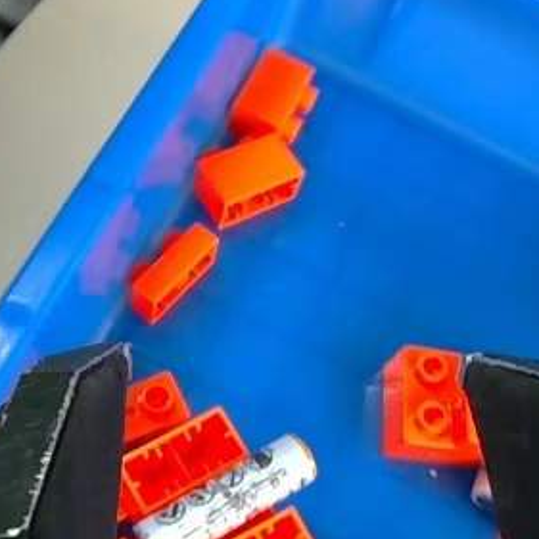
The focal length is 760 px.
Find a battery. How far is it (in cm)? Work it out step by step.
Location: (221, 488)
Endpoints: (214, 480), (241, 524)
Apparent size = sqrt((241 - 214)^2 + (524 - 480)^2) = 52 px
Physical size ≈ 1.3 cm
Distance = focal length * physical size / apparent size = 760 * 1.3 / 52 = 19.0 cm
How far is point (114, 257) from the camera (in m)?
0.190
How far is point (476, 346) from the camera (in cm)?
24.1
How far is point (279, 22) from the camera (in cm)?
25.6
